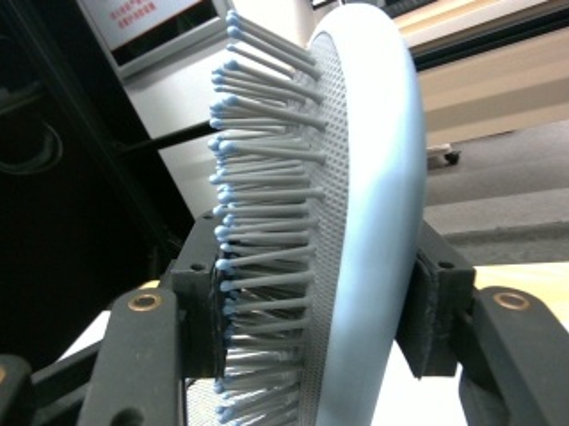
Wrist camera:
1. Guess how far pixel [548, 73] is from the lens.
111.3 centimetres
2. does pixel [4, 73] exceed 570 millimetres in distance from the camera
yes
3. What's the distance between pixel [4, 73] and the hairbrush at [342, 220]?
156.7 centimetres
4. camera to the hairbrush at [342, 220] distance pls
7.3 centimetres
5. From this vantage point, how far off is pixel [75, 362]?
6.8 centimetres
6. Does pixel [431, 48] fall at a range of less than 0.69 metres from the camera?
no
